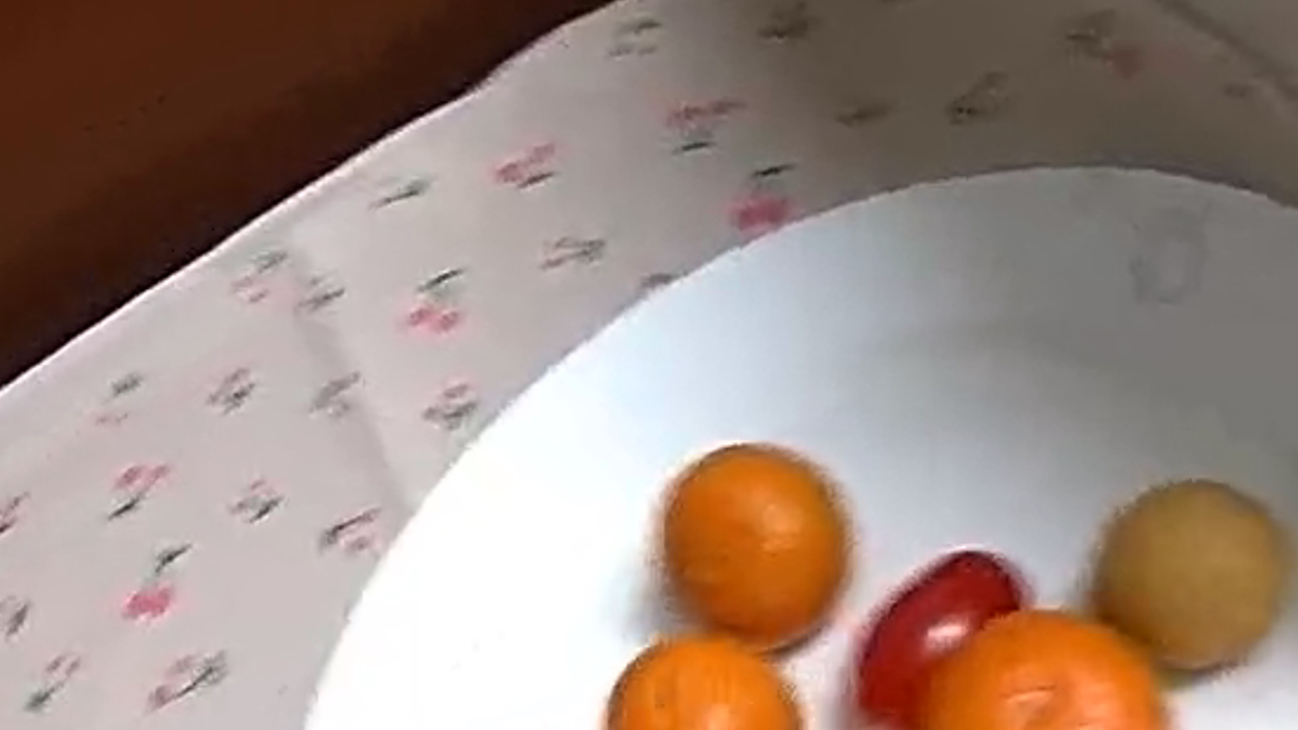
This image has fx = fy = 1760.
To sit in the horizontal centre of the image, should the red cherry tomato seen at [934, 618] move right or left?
left
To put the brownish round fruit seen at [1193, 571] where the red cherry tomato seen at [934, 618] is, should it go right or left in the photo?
left
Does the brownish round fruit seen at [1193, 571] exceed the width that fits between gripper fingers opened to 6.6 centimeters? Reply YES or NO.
NO
